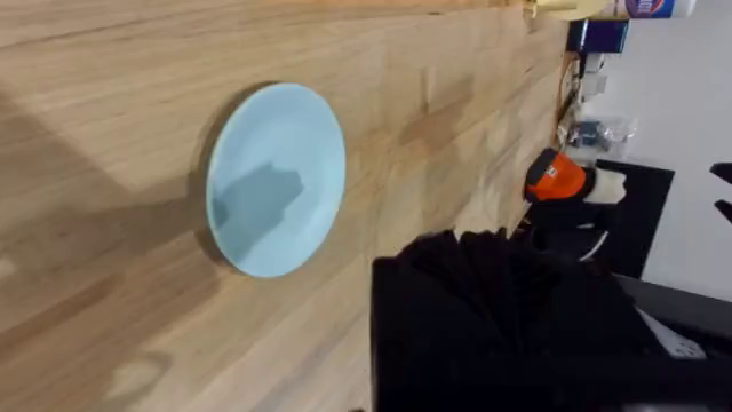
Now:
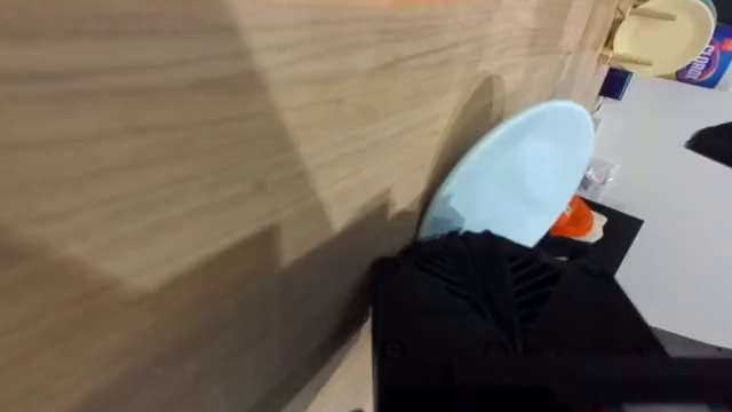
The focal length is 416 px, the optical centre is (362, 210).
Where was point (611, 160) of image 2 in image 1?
[627, 116]
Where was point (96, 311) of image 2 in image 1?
out of view
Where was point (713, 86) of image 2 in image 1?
[669, 15]
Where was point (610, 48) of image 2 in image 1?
[532, 2]
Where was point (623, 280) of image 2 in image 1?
[667, 237]
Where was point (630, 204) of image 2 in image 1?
[659, 158]
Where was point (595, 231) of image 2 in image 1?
[610, 190]
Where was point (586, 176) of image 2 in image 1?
[604, 138]
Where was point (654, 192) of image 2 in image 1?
[680, 139]
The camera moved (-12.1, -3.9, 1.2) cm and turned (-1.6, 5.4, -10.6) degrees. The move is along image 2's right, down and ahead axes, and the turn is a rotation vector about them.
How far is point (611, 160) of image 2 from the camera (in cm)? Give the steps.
Match in image 1: (627, 116)
Lens distortion: small
With the camera's turn undone = (627, 116) rotated by (1.6, -5.4, 10.6) degrees = (589, 154)
Parallax in x = 589 - 611 = -22 px
Pixels from centre = 589 - 362 = 227 px
Depth = (focal length × move right - pixels from centre × move ahead) / parallax = (416 × (-12.1) - 227 × 1.2) / (-22) = (-5033.6 - 272.4) / (-22) = -5306 / (-22) = 241.2 cm
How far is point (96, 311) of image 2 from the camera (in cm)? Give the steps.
Match in image 1: out of view, so can't triangulate
Depth ≈ 6.5 cm
